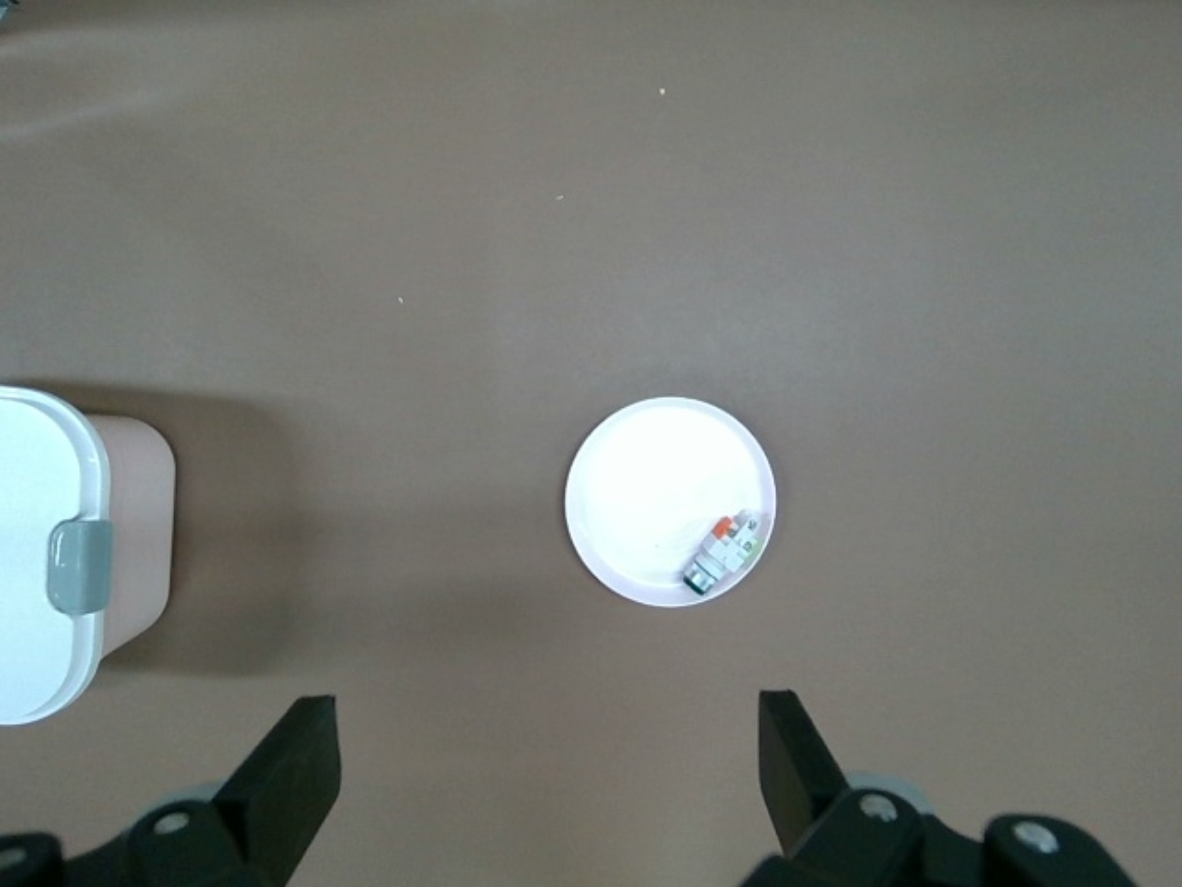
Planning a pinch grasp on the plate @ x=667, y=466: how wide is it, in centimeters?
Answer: 18.3 centimeters
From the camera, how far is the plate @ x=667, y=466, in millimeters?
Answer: 637 millimeters
